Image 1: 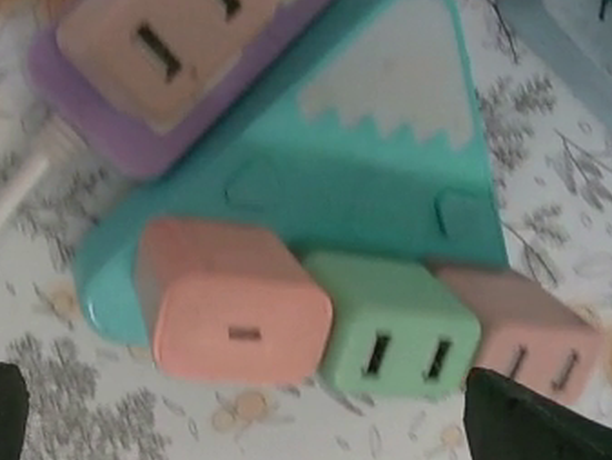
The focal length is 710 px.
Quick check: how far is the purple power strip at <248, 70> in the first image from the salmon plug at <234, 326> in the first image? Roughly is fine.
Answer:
0.08 m
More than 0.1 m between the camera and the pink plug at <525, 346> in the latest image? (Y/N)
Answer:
Y
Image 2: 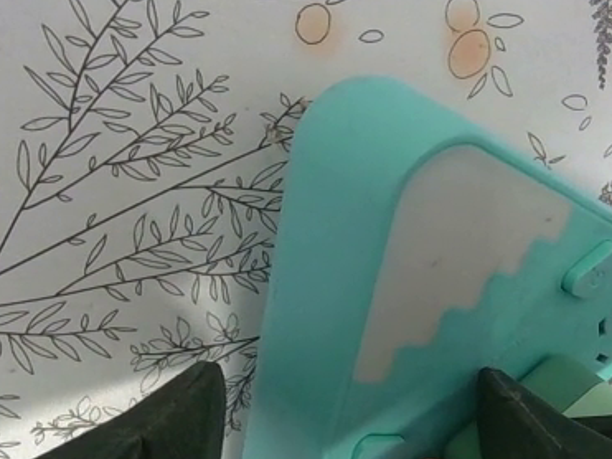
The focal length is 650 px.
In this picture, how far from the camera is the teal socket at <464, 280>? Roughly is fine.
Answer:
0.12 m
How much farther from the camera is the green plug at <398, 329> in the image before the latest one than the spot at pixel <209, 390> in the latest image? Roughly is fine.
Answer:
0.05 m
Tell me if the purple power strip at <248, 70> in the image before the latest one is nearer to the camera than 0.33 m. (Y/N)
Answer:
Y
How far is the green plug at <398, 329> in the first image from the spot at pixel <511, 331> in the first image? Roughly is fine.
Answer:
0.03 m
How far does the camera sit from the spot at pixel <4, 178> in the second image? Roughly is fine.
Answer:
0.13 m
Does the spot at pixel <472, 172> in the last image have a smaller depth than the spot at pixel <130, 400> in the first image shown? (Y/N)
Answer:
Y
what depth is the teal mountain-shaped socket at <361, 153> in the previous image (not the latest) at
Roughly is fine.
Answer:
0.21 m
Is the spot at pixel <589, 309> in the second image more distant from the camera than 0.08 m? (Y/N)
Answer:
Y
